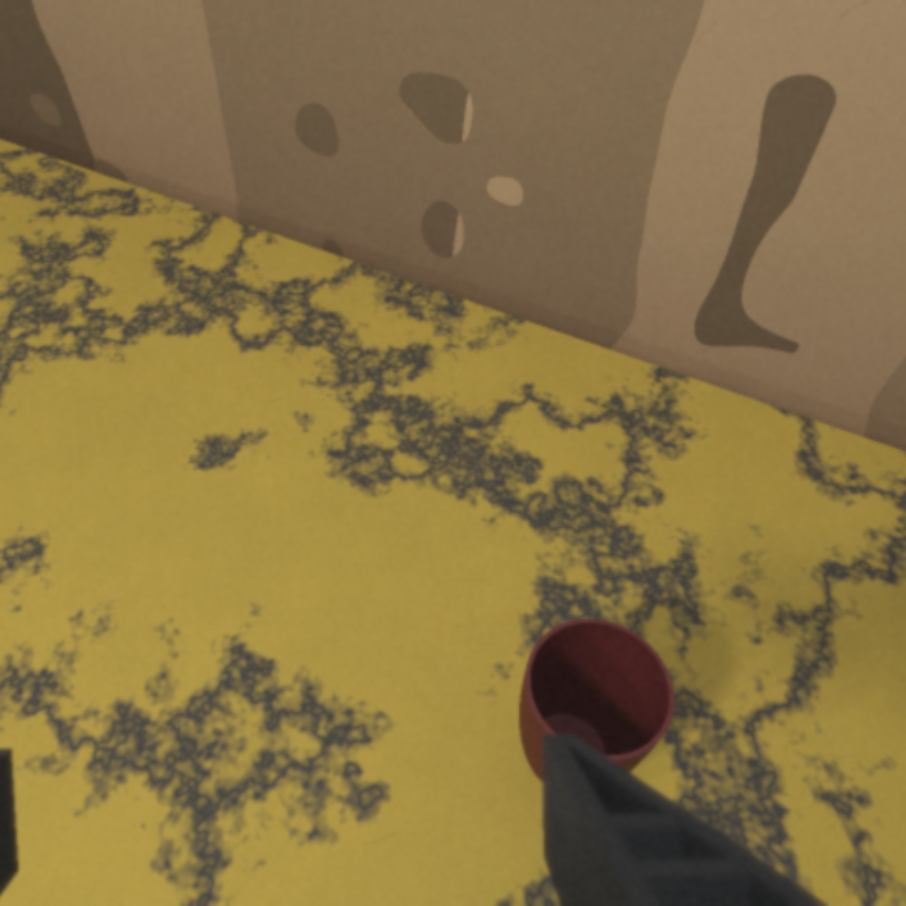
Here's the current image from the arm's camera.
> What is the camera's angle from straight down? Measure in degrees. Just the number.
38
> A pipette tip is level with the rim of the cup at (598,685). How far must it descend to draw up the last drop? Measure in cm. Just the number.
8.5
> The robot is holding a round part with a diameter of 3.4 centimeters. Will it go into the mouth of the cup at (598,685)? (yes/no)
Yes.
